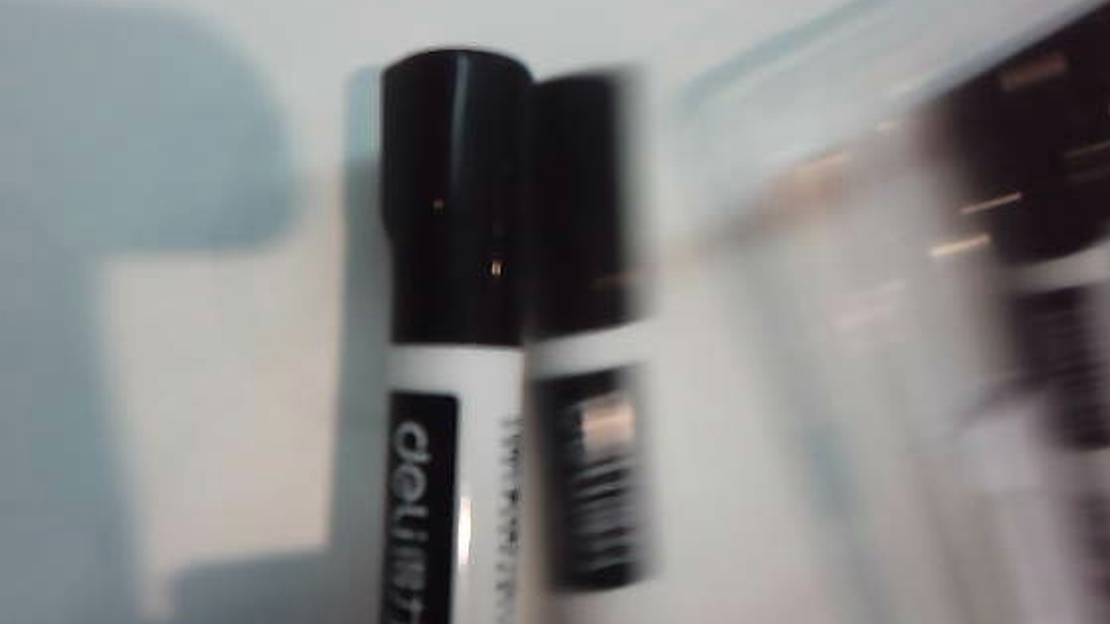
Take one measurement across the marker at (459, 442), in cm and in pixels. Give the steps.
Physical size: about 1.4 cm
Edges: (388, 440), (519, 444)
Apparent size = sqrt((519 - 388)^2 + (444 - 440)^2) = 131 px
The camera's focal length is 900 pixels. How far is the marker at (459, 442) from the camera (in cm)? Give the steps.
Distance = focal length * physical size / apparent size = 900 * 1.4 / 131 = 9.6 cm
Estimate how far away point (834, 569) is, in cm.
14.6
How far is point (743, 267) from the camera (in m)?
0.136
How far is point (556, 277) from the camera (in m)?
0.113
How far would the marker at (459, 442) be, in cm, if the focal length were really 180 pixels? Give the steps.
Distance = focal length * physical size / apparent size = 180 * 1.4 / 131 = 1.9 cm
